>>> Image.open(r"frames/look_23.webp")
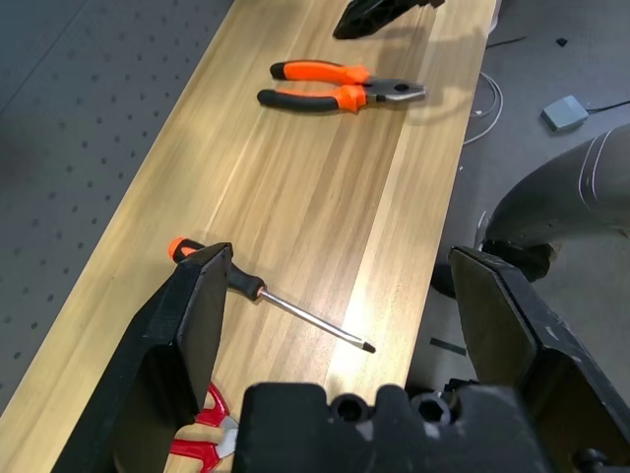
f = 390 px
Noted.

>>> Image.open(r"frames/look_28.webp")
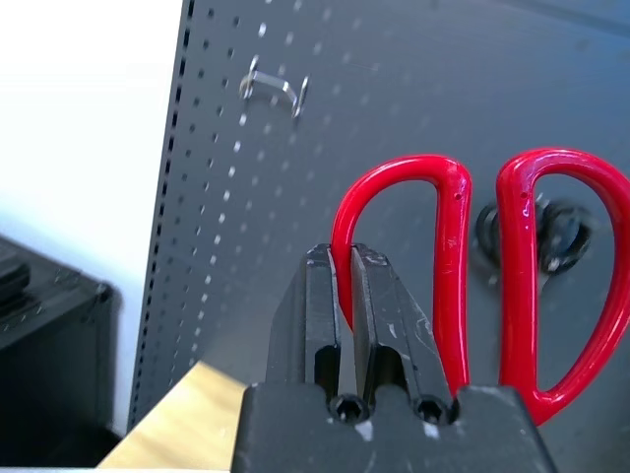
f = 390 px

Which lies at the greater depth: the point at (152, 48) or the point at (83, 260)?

My answer is the point at (83, 260).

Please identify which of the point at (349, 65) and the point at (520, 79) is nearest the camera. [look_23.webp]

It looks like the point at (349, 65) is nearer.

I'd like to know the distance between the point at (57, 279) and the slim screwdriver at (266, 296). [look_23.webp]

Estimated: 17.4 centimetres.

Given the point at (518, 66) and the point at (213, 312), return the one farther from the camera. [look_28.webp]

The more distant is the point at (213, 312).

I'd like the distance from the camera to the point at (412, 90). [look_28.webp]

Estimated at 28.3 centimetres.

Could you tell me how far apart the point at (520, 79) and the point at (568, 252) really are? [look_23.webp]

Roughly 49.7 centimetres.

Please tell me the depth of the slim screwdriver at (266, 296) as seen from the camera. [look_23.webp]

Roughly 29.9 centimetres.

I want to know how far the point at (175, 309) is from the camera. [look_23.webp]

Maybe 8.8 centimetres.

